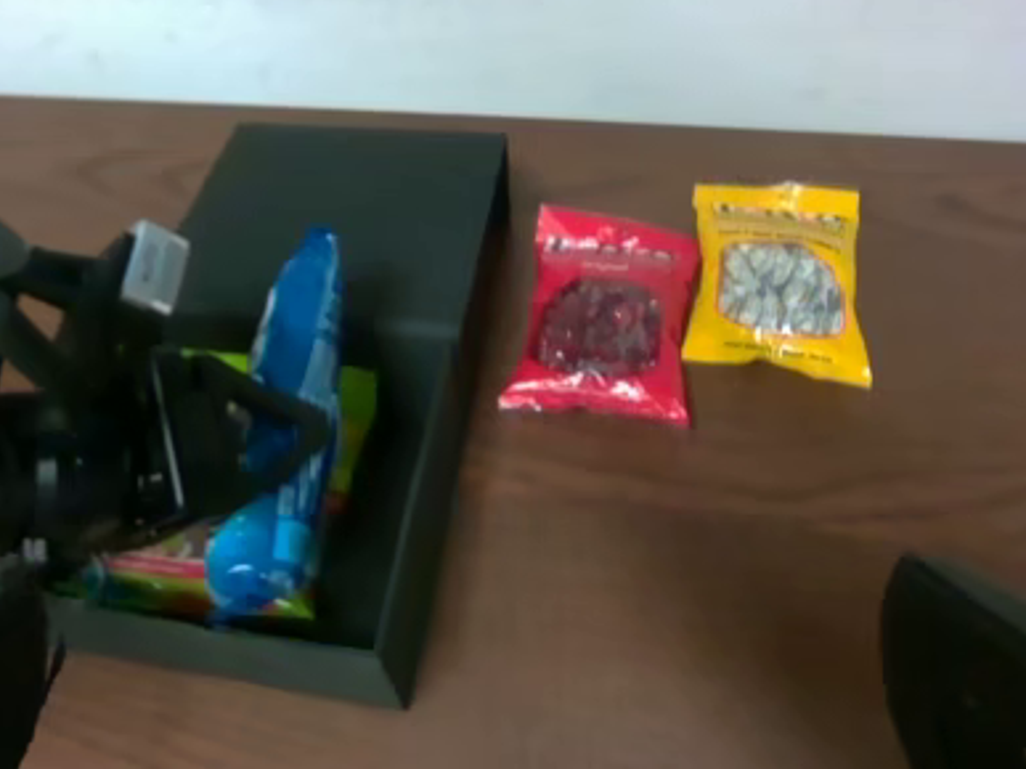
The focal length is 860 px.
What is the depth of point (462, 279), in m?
0.507
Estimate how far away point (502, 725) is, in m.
0.423
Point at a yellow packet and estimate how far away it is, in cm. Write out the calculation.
Position in the image: (780, 232)
Edge pixels: (700, 276), (853, 286)
Span in the image = √((853 − 700)² + (286 − 276)²) = 153 px
Real span ≈ 9.6 cm
Distance from the camera = focal length × real span / span in the image = 860 × 9.6 / 153 = 54.0 cm
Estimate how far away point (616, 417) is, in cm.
53.2
